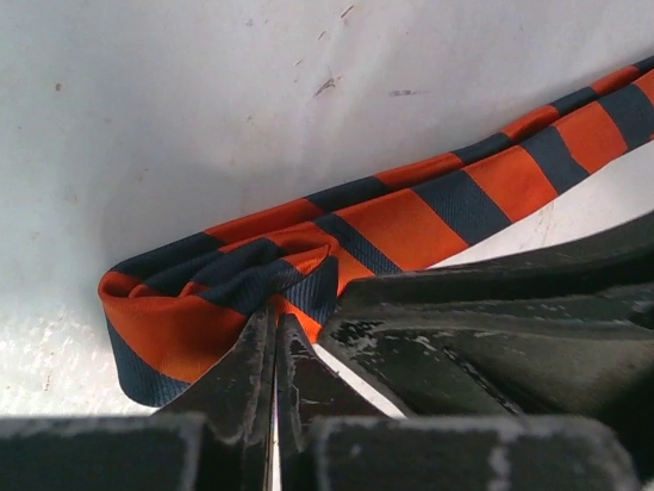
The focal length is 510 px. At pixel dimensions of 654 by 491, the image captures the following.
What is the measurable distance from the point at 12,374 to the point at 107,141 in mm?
67

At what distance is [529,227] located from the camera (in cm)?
25.6

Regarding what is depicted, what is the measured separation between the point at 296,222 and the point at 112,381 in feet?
0.243

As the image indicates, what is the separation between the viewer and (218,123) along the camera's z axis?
0.135m

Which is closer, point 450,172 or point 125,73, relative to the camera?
point 125,73

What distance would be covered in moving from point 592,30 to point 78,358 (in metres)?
0.229

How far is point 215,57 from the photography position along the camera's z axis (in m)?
0.128

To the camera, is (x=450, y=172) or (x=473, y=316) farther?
(x=450, y=172)

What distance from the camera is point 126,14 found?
0.365 ft

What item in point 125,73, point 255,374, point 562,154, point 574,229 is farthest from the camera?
point 574,229

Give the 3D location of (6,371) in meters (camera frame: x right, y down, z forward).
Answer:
(-0.084, 0.033, 0.126)

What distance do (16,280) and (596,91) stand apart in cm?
23.6

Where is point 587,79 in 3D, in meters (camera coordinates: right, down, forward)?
(0.112, -0.071, 0.232)

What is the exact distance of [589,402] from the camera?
12.3 cm

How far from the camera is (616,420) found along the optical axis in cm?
12.2

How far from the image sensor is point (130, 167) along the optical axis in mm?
126

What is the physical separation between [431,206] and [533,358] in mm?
76

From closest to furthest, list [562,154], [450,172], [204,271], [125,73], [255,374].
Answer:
[255,374]
[125,73]
[204,271]
[450,172]
[562,154]

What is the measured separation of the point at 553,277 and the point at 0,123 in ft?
0.462

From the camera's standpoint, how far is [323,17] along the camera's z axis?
14.2cm

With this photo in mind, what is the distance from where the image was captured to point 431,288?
0.148 m

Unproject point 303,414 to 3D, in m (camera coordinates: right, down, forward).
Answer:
(-0.004, 0.025, 0.075)

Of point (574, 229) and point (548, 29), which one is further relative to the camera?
point (574, 229)
